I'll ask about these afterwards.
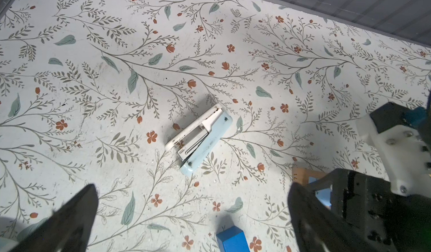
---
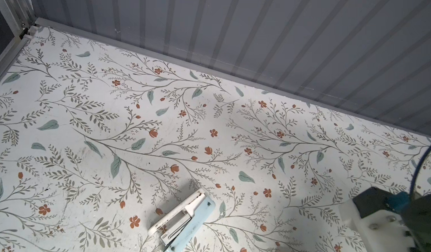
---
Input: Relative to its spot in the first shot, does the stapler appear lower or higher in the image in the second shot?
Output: Lower
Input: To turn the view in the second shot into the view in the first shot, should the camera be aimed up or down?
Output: Down
